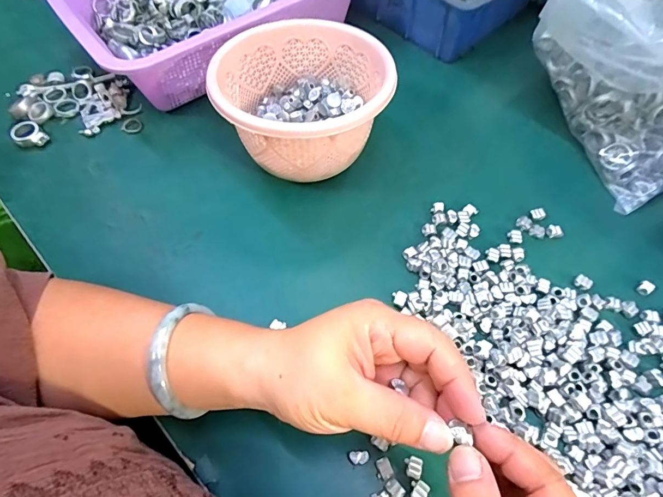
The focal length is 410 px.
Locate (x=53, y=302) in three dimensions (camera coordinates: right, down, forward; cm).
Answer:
(-17.2, 3.3, 25.5)

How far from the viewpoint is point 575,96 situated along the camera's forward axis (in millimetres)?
396

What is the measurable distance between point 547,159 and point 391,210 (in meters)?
0.169

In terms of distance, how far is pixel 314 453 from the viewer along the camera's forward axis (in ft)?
0.909

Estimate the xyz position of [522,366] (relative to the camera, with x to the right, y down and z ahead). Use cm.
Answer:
(13.5, 8.4, 29.4)

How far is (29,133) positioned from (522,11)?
57.0 cm

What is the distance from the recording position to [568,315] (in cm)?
31.4

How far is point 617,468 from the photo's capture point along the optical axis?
26.1 cm

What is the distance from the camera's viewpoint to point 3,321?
0.228m

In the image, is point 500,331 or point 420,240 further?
point 420,240

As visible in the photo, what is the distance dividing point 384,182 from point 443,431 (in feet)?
0.806

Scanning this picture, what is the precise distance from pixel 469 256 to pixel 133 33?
0.418 metres

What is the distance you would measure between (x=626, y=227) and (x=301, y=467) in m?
0.336

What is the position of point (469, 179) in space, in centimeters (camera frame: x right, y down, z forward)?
(13.1, -6.6, 39.3)

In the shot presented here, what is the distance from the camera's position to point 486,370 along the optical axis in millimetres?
294

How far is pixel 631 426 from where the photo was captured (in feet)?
0.905

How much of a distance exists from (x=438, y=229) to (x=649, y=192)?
0.189 metres

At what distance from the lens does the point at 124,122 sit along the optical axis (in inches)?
16.61

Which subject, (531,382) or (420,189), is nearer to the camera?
(531,382)

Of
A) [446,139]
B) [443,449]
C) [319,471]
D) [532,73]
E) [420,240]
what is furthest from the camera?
[532,73]

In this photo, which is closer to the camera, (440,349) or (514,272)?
(440,349)

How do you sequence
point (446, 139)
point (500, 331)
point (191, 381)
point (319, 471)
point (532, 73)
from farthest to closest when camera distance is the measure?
point (532, 73) → point (446, 139) → point (500, 331) → point (319, 471) → point (191, 381)

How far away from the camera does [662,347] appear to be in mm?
306
